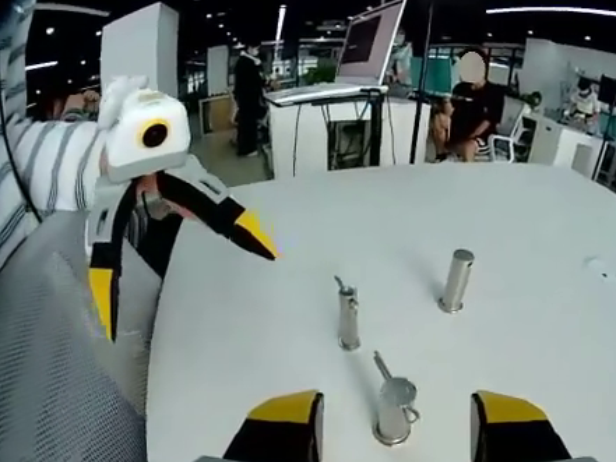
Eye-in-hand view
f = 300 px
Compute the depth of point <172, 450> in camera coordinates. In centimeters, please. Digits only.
16.7
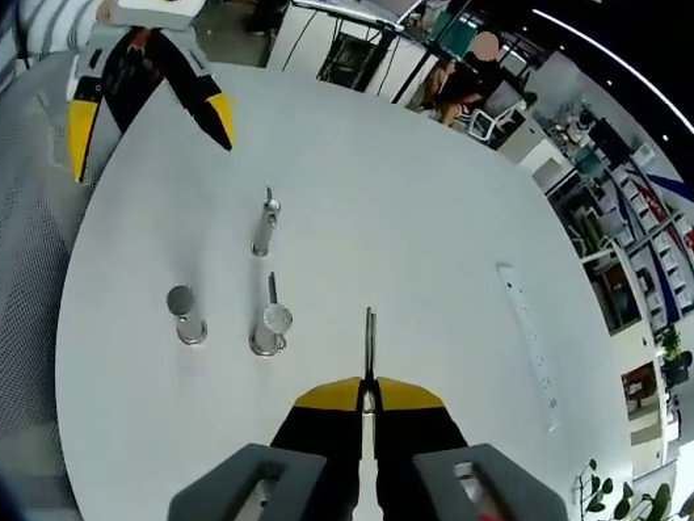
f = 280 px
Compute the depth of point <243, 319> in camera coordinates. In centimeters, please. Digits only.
21.8
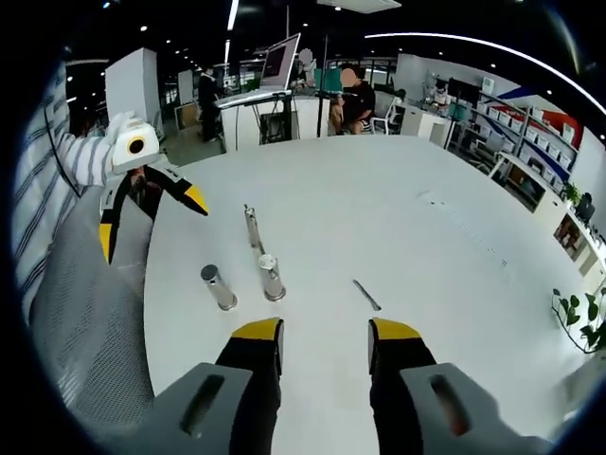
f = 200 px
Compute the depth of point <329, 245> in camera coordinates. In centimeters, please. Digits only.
30.1
